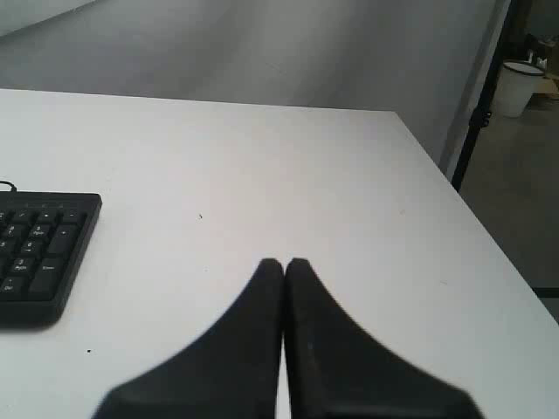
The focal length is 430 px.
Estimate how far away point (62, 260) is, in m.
0.318
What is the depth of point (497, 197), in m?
1.940
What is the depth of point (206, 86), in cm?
83.3
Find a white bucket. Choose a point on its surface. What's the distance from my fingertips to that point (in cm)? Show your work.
Where the fingertips would meet: at (284, 313), depth ≈ 12.0 cm
White bucket: at (519, 78), depth ≈ 252.1 cm
Ahead = object depth - fingertip depth = 252.1 - 12.0 = 240.1 cm
Right of the fingertips ≈ 139.4 cm
Down from the fingertips ≈ -69.2 cm
Total distance = √(ahead² + right² + down²) = √(240.1² + 139.4² + (-69.2)²) = 286.1 cm
